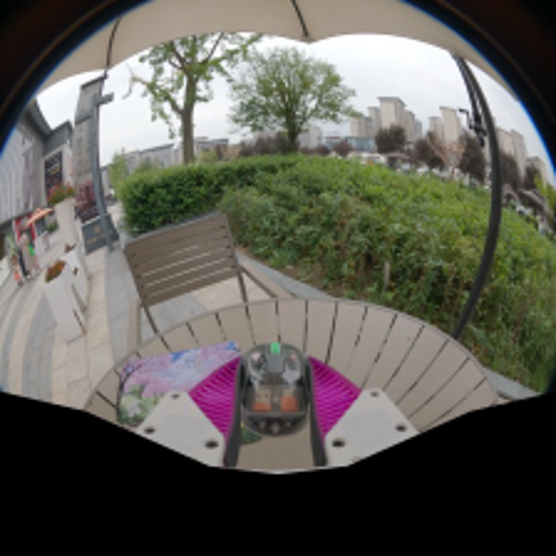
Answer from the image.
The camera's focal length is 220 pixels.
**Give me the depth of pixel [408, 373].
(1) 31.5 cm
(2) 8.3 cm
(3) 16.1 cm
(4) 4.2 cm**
1

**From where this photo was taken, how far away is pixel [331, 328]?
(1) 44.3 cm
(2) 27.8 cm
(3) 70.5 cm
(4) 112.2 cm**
1

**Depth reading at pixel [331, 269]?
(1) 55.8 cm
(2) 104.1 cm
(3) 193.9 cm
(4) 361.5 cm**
3

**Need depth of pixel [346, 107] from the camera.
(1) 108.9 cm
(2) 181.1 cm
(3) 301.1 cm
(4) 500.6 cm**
4

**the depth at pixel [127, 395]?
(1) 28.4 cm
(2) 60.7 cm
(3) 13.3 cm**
1

